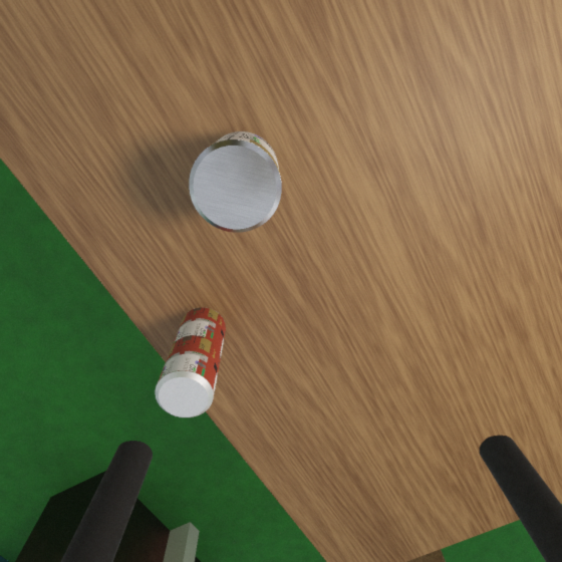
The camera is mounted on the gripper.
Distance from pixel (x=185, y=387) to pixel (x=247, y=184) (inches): 7
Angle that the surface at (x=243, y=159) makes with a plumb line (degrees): 90
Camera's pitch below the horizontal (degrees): 67
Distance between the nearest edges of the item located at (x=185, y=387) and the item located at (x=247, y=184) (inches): 5
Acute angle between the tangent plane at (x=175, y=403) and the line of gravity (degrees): 90
